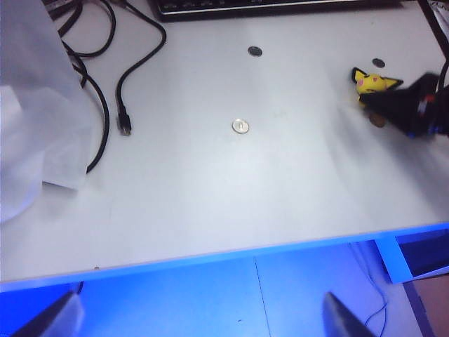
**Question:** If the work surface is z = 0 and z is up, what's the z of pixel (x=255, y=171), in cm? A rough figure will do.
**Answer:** 0 centimetres

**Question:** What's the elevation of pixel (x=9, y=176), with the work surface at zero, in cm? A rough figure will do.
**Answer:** 4 centimetres

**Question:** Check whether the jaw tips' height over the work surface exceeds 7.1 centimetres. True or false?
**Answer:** true

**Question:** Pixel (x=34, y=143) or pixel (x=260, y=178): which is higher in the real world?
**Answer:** pixel (x=34, y=143)

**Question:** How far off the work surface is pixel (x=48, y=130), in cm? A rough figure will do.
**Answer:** 3 centimetres

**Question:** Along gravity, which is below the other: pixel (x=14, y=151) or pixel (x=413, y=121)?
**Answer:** pixel (x=14, y=151)

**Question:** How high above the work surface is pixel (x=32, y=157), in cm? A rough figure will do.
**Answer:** 4 centimetres

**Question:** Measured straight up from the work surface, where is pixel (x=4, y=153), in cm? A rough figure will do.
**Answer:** 4 centimetres

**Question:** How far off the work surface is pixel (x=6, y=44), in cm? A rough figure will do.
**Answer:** 5 centimetres

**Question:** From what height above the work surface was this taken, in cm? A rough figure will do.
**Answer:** 26 centimetres

